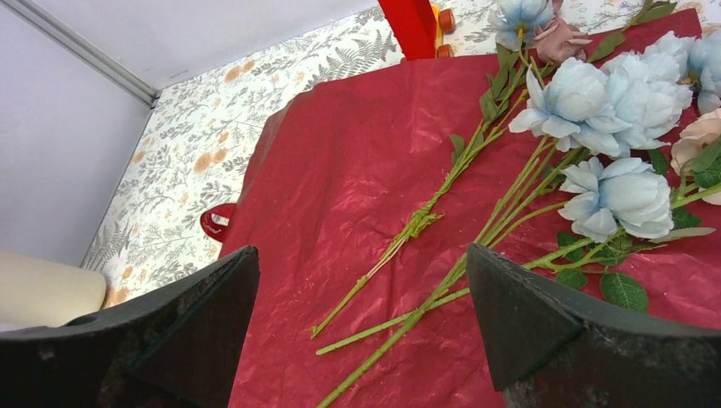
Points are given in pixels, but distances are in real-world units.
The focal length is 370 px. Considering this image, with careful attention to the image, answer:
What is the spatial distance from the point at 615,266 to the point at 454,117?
0.21m

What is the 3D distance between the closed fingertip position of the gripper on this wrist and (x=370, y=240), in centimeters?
23.6

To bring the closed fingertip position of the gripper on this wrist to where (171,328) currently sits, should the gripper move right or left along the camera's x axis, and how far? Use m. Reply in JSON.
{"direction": "left", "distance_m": 0.043}

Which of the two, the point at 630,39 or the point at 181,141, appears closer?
the point at 630,39

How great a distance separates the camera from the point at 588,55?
36.0 cm

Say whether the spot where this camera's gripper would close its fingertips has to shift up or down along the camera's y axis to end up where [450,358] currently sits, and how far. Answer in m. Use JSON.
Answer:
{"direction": "down", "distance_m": 0.105}

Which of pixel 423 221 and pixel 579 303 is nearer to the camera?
pixel 579 303

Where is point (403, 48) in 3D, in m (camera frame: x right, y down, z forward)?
(0.045, -0.181, 0.415)

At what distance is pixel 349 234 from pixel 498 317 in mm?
290

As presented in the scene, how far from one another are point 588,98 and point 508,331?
0.617 ft

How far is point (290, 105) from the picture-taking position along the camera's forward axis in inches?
20.52

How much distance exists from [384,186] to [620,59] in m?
0.23

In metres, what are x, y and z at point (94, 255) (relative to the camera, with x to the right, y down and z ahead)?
(-0.481, 0.084, 0.651)

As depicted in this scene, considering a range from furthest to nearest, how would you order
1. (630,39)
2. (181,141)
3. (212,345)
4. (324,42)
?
(181,141), (324,42), (630,39), (212,345)

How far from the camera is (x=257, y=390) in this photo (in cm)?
37.6

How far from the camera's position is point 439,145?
0.40 m

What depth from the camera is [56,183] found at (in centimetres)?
71.0

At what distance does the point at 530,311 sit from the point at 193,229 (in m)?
0.54

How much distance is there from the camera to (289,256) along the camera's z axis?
431 mm

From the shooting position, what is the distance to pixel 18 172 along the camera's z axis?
0.66 meters

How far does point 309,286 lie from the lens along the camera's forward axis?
1.316 ft

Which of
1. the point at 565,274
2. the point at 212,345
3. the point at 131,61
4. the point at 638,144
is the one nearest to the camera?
the point at 212,345

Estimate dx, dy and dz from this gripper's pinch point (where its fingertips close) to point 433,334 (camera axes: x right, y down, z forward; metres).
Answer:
(0.061, 0.091, 0.167)

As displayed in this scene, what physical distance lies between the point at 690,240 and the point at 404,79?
1.020ft

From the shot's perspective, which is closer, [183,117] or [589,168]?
[589,168]

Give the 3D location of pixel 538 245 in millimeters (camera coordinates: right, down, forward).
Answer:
(148, 31, 309)

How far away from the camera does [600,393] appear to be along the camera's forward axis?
65 millimetres
